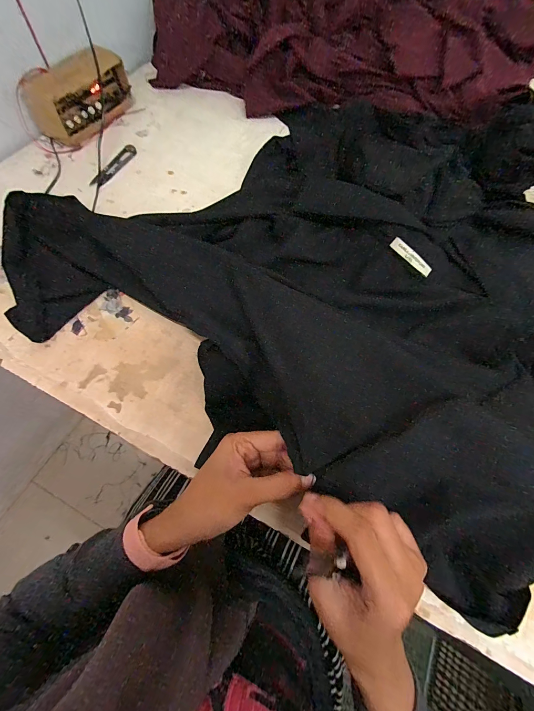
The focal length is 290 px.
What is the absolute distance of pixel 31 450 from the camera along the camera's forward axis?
0.934 m

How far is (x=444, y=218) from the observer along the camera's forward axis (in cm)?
43.5

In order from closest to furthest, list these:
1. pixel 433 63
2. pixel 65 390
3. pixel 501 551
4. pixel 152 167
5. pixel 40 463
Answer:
pixel 501 551 → pixel 65 390 → pixel 152 167 → pixel 433 63 → pixel 40 463

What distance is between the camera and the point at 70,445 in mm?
1020

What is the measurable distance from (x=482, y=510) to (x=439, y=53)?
819 mm

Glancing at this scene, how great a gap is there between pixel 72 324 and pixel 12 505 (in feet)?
3.065

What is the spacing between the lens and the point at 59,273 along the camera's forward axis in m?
0.425

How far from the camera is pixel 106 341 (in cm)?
40.4

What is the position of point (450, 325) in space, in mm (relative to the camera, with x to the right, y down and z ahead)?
(250, -41, 403)

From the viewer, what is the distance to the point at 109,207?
0.494m

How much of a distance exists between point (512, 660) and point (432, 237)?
49.8 centimetres

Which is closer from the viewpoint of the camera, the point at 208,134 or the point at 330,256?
the point at 330,256

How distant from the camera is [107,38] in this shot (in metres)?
0.564

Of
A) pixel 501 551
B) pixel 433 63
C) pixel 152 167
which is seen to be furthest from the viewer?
pixel 433 63

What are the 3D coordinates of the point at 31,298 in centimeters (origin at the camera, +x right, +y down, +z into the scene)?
(-33.3, -8.1, 41.6)

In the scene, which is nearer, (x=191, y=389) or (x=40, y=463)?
(x=191, y=389)

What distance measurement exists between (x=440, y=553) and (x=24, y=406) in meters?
1.042

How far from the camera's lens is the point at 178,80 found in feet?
2.078

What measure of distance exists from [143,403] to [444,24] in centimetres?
87.2

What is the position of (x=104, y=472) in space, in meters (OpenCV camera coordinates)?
(-0.568, 0.410, 1.030)

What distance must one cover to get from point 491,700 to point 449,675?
11.5 centimetres

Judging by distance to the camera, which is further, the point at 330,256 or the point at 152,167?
the point at 152,167

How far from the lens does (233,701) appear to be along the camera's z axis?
19.9 cm
